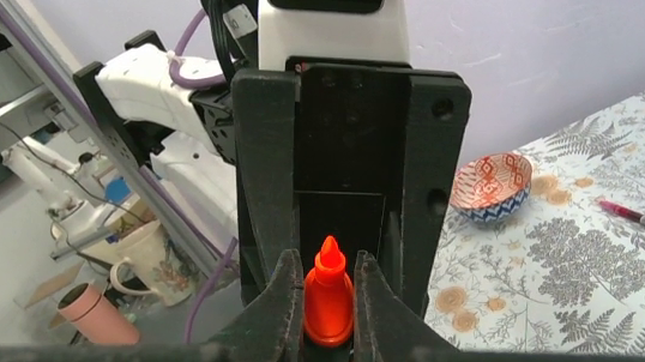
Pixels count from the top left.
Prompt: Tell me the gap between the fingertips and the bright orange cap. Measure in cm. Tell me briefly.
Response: Measured at the fingertips, my distance to the bright orange cap is 3.0 centimetres.

